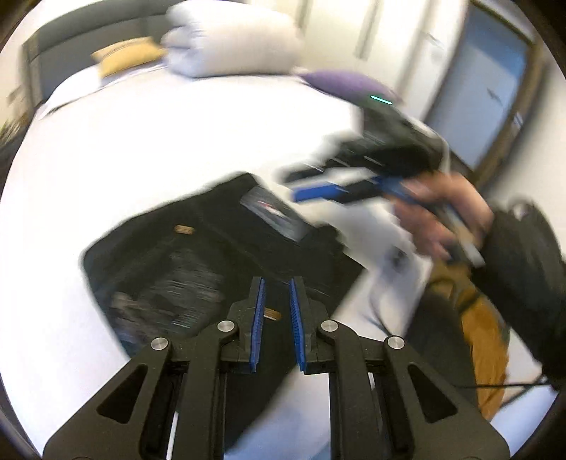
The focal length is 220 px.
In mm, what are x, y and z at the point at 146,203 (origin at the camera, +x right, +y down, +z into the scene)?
(-208, -43, 296)

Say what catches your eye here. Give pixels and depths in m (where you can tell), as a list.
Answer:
- white bed (177, 134): 0.426 m
- purple cushion (343, 83): 0.753 m
- rolled white duvet (234, 39)
- yellow pillow (124, 57)
- grey label (279, 216)

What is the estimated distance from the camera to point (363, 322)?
0.23m

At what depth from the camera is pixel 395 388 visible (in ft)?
0.16

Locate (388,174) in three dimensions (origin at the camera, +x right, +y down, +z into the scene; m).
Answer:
(0.098, -0.051, 0.175)

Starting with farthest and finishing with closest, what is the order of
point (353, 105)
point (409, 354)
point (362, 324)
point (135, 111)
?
point (353, 105)
point (135, 111)
point (362, 324)
point (409, 354)

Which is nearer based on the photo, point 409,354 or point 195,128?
point 409,354

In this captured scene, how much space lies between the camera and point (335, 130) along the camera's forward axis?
0.57 metres

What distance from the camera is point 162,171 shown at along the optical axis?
345 mm

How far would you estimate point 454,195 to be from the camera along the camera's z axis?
155 mm

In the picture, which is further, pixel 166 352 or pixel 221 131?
pixel 221 131

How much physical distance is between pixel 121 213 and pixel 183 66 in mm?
923

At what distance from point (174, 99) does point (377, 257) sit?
0.73 metres

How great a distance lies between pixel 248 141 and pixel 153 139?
22.4 cm

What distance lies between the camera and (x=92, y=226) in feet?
0.81

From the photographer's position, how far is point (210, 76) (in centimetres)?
75.2

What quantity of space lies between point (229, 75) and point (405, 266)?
99.4 cm

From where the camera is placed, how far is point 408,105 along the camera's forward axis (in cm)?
154.8
